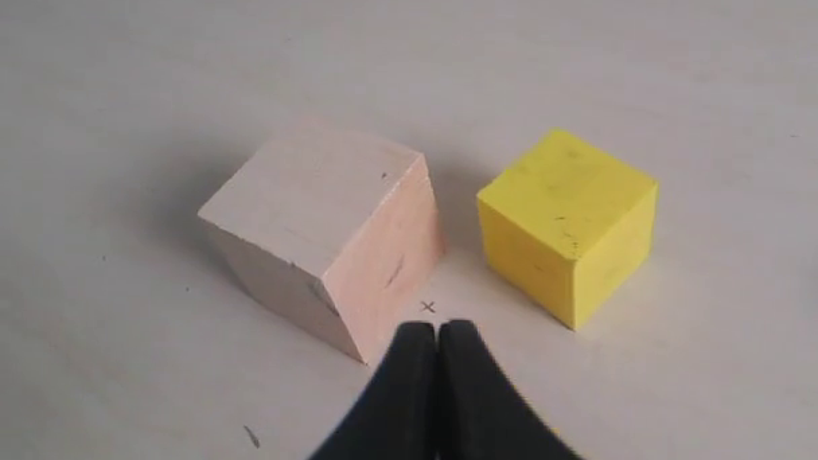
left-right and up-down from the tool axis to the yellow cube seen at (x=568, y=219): 2.5 inches right, 1.8 inches down
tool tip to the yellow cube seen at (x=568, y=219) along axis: 6.9 inches
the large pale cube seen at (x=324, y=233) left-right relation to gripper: Left
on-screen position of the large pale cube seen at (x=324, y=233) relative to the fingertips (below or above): Above
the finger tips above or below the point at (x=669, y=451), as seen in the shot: Above
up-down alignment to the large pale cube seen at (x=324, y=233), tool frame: 1.9 inches down
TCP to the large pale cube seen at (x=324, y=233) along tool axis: 6.6 inches
